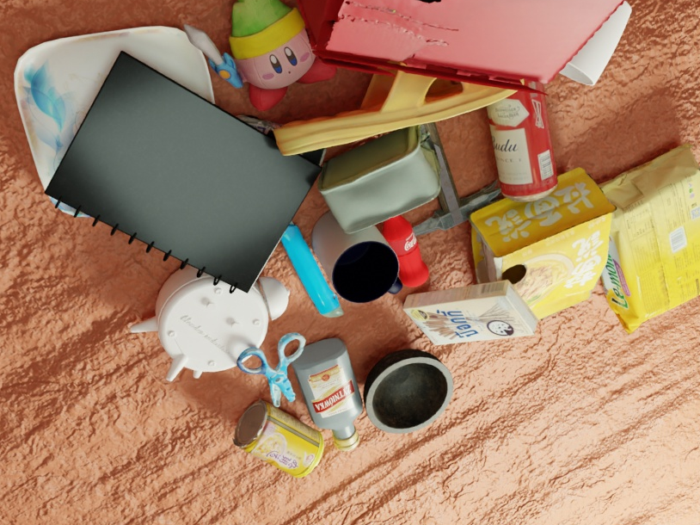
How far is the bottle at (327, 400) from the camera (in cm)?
103.0
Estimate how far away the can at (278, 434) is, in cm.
102.0
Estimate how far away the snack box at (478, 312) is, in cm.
98.8
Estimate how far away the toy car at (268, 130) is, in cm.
85.5
